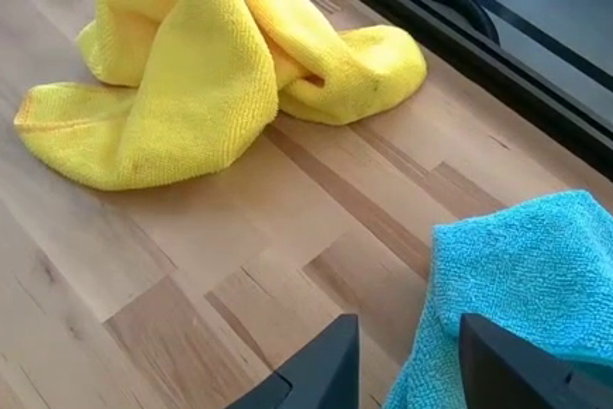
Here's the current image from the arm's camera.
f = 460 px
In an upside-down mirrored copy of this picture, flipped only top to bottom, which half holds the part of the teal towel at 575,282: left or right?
right

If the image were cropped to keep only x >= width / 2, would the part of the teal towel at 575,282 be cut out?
no

